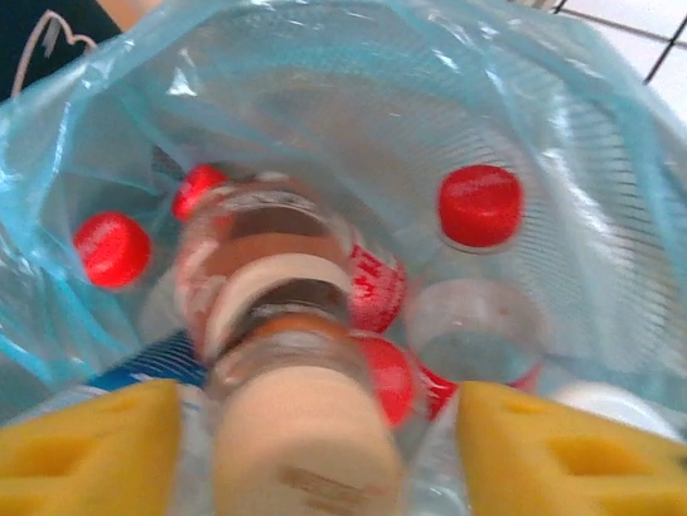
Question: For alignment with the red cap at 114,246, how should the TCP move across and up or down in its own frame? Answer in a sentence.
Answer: Go 8.0 cm to the left and 2.4 cm down.

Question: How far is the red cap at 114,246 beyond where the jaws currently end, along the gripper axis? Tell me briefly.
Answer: Approx. 10.5 cm.

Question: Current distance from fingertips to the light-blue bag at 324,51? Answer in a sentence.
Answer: That's about 13.1 cm.

